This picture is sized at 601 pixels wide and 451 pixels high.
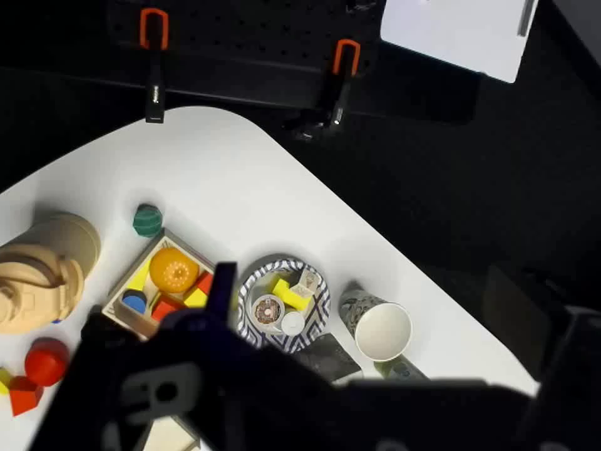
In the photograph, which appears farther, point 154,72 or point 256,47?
point 256,47

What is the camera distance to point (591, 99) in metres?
1.796

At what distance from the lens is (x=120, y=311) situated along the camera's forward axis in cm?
62.6

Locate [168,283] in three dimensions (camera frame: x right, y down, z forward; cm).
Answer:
(-19.4, 8.5, 66.4)

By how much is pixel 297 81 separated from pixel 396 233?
3.961ft

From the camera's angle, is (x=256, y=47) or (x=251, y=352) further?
(x=256, y=47)

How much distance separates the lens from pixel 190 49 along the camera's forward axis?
50.1 centimetres

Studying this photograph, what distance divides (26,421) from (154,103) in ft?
1.704

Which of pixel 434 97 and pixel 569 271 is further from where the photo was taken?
pixel 569 271

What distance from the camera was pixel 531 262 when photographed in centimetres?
186.5

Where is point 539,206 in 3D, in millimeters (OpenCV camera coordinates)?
(918, -74, 1829)

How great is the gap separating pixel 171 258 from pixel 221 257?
78mm

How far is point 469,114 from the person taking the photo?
62.8cm

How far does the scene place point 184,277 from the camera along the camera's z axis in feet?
2.192

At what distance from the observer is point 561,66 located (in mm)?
1737

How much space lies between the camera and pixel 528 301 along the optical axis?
13.7 cm

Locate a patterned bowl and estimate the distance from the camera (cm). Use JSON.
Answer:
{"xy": [243, 306], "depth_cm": 69.1}

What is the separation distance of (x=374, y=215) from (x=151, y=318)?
110.5cm
